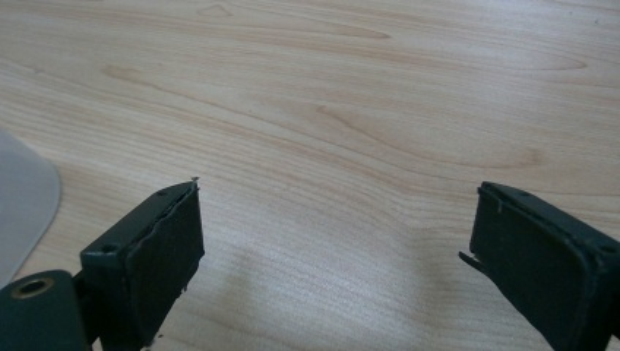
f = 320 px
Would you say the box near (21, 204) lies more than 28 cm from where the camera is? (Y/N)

N

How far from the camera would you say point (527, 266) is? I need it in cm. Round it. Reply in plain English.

I'd estimate 7 cm.

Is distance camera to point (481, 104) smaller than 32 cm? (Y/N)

Y

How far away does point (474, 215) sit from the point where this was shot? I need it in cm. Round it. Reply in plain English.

Somewhere near 12 cm.

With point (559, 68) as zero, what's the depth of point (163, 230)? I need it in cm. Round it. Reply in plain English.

Depth difference is -9 cm.

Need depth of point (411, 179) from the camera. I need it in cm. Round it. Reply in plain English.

Roughly 13 cm from the viewpoint.

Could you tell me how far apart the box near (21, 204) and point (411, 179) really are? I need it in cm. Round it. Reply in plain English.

Looks like 15 cm.

